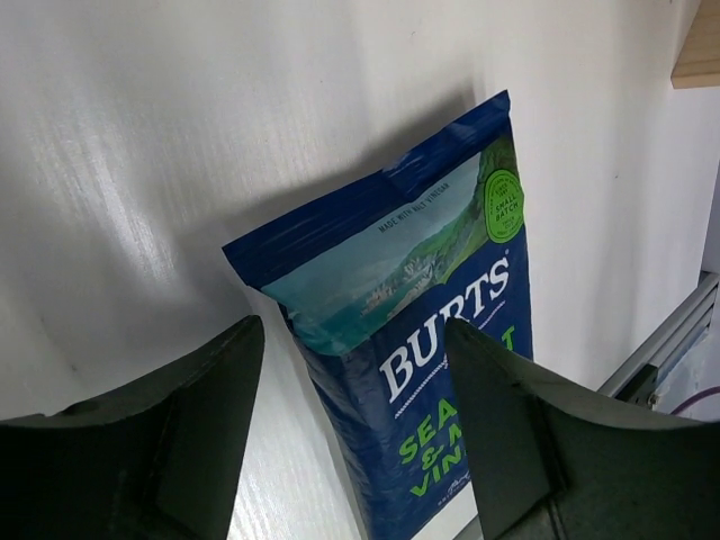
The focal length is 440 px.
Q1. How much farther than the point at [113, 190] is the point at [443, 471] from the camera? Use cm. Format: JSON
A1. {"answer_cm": 8.8}

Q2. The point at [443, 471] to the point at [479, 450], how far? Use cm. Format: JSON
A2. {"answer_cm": 10.5}

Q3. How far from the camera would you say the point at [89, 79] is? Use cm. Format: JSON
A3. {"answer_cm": 10.7}

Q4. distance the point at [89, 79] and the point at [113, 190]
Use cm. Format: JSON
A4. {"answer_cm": 2.7}

